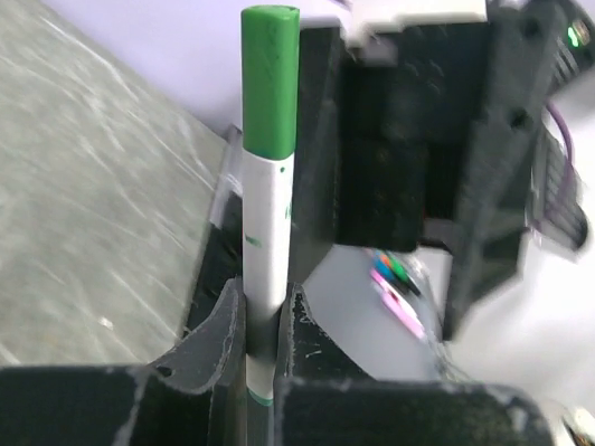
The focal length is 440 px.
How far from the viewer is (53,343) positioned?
34.2 cm

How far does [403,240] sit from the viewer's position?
7.78 inches

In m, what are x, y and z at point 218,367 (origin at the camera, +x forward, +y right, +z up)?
(0.076, -0.014, -0.026)

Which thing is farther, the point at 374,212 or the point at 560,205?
the point at 560,205

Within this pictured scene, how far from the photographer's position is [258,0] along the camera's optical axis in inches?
25.92

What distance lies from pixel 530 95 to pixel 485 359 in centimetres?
137.9

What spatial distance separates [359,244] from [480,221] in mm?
71

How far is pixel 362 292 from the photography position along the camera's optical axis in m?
0.77

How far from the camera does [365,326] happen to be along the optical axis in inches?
27.58

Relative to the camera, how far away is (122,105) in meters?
0.60

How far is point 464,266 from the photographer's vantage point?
0.14 metres

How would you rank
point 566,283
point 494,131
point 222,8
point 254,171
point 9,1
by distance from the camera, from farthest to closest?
1. point 566,283
2. point 222,8
3. point 9,1
4. point 494,131
5. point 254,171

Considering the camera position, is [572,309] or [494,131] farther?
[572,309]

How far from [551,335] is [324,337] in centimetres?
147.5

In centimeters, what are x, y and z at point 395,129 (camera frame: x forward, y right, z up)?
(18.9, 4.2, 4.0)

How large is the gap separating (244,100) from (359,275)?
722mm

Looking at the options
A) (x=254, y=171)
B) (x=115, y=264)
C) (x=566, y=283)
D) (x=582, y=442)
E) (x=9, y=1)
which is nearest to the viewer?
(x=254, y=171)

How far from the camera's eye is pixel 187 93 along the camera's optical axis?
2.438ft

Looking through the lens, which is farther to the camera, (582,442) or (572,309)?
(572,309)

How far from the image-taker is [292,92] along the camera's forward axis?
0.09m

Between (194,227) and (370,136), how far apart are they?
395 mm

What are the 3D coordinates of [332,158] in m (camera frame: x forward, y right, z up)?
(0.187, 0.015, 0.027)

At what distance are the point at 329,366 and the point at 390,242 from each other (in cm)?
12.8
